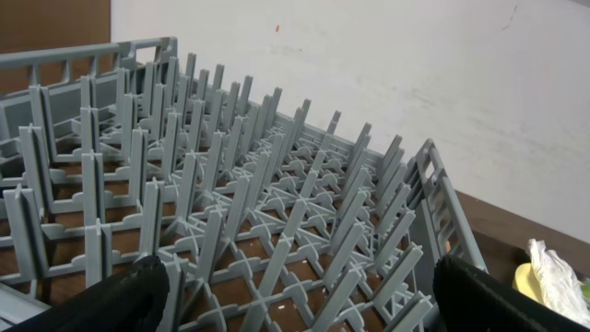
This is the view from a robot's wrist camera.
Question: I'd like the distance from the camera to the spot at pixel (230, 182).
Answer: 38.8 cm.

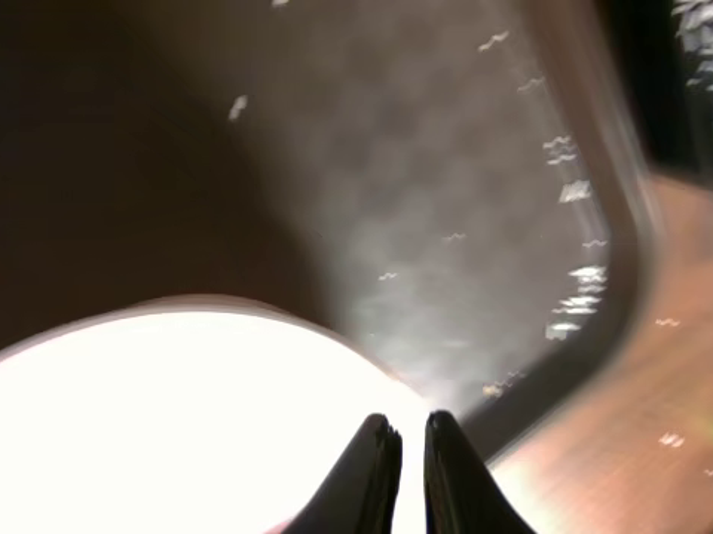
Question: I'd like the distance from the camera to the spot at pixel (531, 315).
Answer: 17.4 cm.

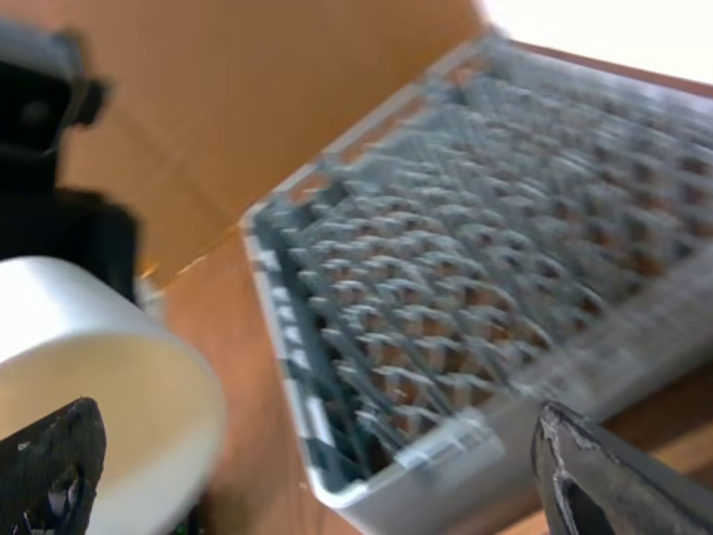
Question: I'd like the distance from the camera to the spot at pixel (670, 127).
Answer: 51.9 cm.

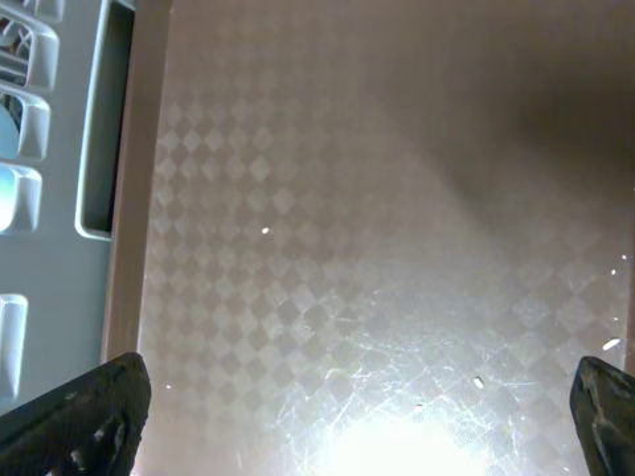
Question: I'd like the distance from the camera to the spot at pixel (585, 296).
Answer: 17.5 cm.

